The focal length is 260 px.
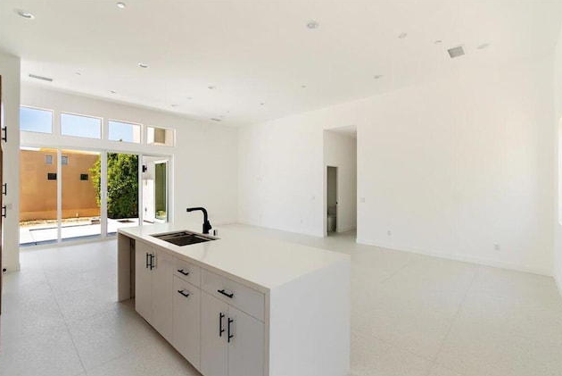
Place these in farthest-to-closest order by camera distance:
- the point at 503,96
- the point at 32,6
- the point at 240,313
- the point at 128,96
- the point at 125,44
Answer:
1. the point at 128,96
2. the point at 503,96
3. the point at 125,44
4. the point at 32,6
5. the point at 240,313

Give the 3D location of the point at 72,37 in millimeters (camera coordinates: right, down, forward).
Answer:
(-2936, -2124, 3679)

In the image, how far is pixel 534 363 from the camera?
6.97 ft

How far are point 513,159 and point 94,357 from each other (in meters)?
6.24

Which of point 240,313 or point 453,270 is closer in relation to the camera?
point 240,313

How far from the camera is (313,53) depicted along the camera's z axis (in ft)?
13.7

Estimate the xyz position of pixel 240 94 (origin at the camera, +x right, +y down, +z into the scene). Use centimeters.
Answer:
(-95, -218, 612)

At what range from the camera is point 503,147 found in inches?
181

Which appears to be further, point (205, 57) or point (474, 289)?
point (205, 57)

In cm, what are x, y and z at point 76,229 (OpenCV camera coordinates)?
(-515, 103, 658)

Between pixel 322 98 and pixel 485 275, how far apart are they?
4742 mm

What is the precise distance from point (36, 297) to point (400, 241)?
20.5ft

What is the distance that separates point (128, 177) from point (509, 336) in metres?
8.22

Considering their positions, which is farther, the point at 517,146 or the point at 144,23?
the point at 517,146

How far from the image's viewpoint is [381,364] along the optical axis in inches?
82.2

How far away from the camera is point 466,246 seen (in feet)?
16.3

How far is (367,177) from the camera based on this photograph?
251 inches

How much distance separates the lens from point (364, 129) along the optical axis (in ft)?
21.0

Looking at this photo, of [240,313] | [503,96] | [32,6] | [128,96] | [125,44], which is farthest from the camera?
[128,96]

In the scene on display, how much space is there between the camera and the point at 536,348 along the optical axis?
2309 millimetres

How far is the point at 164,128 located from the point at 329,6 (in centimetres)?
632

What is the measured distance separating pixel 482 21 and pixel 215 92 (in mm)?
4839

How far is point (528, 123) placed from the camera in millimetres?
4361
